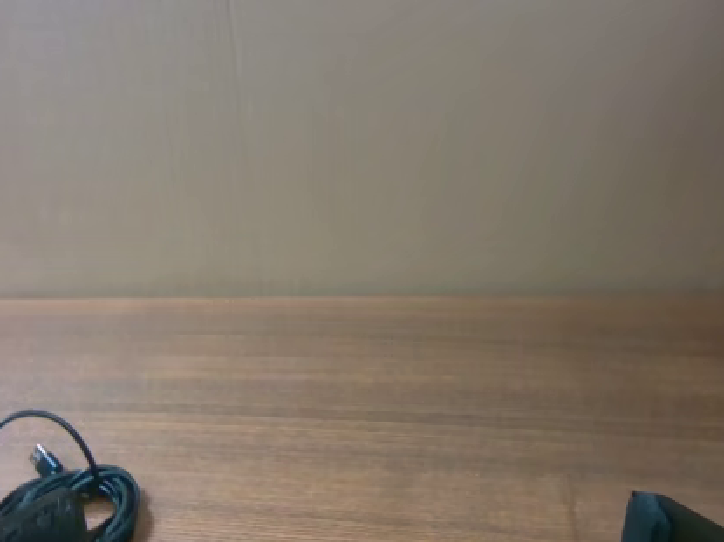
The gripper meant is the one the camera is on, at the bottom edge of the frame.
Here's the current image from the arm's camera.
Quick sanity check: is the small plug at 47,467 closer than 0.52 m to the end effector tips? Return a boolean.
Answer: True
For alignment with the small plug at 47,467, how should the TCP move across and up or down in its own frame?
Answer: Left 0.221 m, then down 0.190 m
